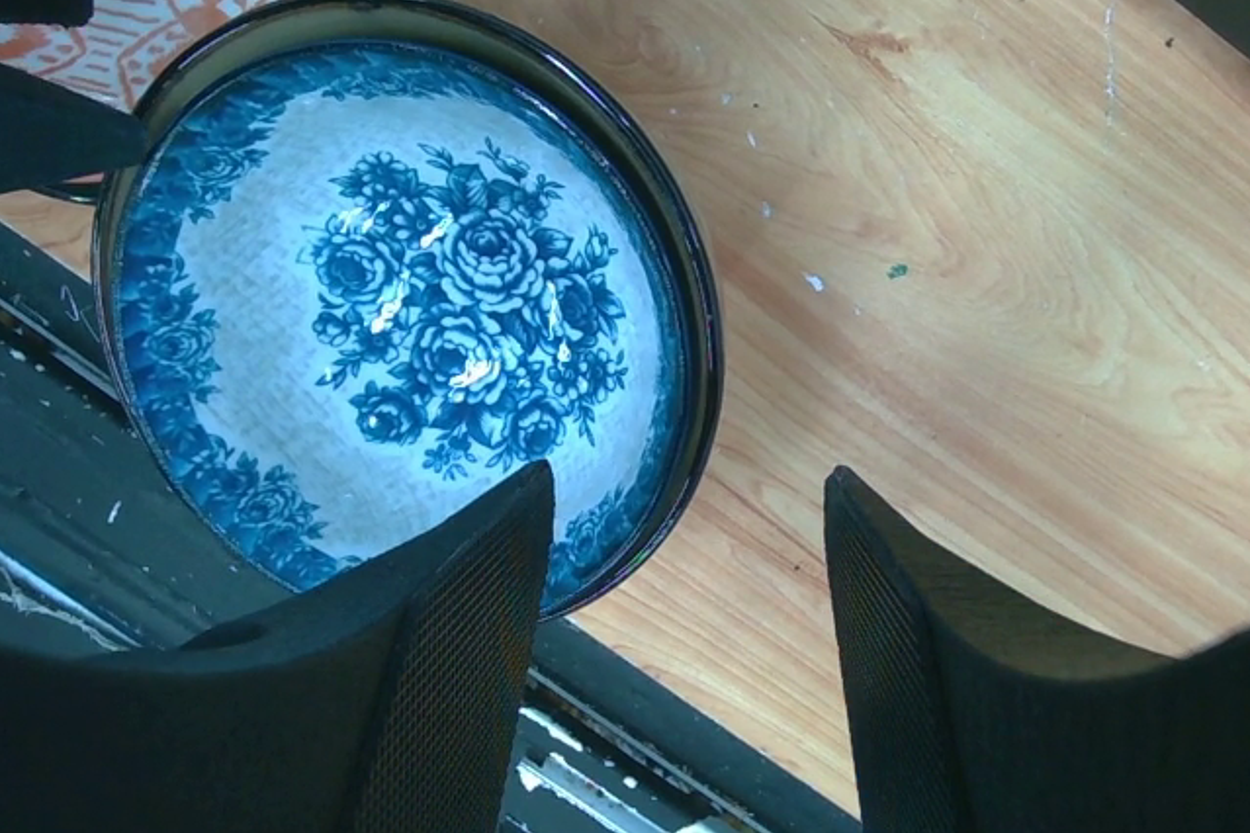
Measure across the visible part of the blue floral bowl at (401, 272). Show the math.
Actual size ≈ 12.4 cm
Edges: (93, 264), (718, 332)
Apparent size = √((718 - 93)² + (332 - 264)²) = 629 px
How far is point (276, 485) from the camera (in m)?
0.185
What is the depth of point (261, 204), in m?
0.175
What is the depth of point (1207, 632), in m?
0.268
